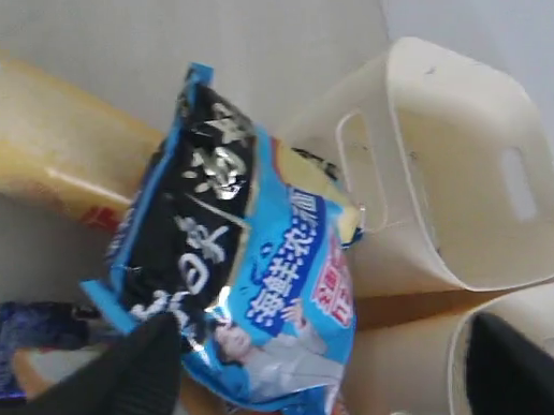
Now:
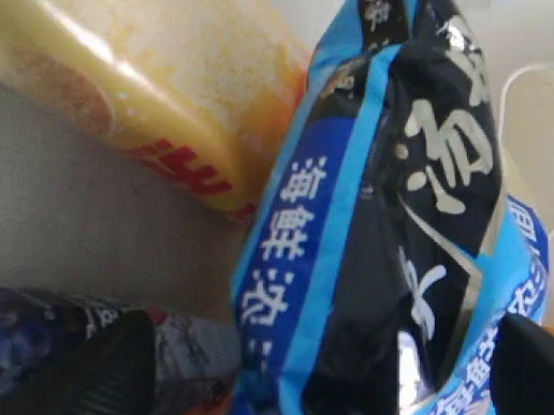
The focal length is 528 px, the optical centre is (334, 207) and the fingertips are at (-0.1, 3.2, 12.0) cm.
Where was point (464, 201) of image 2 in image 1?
[232, 191]
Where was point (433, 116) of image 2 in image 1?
[206, 154]
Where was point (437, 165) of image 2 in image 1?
[214, 177]
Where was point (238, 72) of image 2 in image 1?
[121, 161]
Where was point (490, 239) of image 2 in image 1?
[252, 208]
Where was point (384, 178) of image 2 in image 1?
[173, 187]
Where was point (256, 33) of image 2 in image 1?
[128, 139]
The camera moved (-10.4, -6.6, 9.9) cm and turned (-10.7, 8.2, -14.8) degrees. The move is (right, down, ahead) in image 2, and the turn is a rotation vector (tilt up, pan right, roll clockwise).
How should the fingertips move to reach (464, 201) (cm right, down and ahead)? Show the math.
Same point in image 1: (232, 191)
Lens distortion: small
Corrected for the turn = (232, 191) rotated by (10.7, -8.2, 14.8) degrees = (169, 51)
Disparity in x = 169 − 464 = -295 px
Pixels from centre = 169 − 334 = -165 px
Depth = (focal length × move right − pixels from centre × move ahead) / disparity = (528 × (-10.4) − (-165) × 9.9) / (-295) = (-5491.2 − (-1633.5)) / (-295) = -3857.7 / (-295) = 13.1 cm
Right of the camera = (x − centre x) × depth / focal length = (464 − 334) × 13.1 / 528 = 3.2 cm
Down from the camera = (y − centre y) × depth / focal length = (201 − 207) × 13.1 / 528 = -0.1 cm
From the fingertips = (right, down, depth) − fingertips = (3.2, -0.1, 13.1) − (-0.1, 3.2, 12.0) = (3.3, -3.3, 1.1) cm
Between the fingers? no
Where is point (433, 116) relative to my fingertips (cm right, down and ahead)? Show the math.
Same point in image 1: (206, 154)
Lens distortion: small
Corrected for the turn = (206, 154) rotated by (10.7, -8.2, 14.8) degrees = (149, 3)
Disparity in x = 149 − 433 = -284 px
Pixels from centre = 149 − 334 = -185 px
Depth = (focal length × move right − pixels from centre × move ahead) / disparity = (528 × (-10.4) − (-185) × 9.9) / (-284) = (-5491.2 − (-1831.5)) / (-284) = -3659.7 / (-284) = 12.9 cm
Right of the camera = (x − centre x) × depth / focal length = (433 − 334) × 12.9 / 528 = 2.4 cm
Down from the camera = (y − centre y) × depth / focal length = (116 − 207) × 12.9 / 528 = -2.2 cm
From the fingertips = (right, down, depth) − fingertips = (2.4, -2.2, 12.9) − (-0.1, 3.2, 12.0) = (2.5, -5.4, 0.9) cm
Between the fingers? no
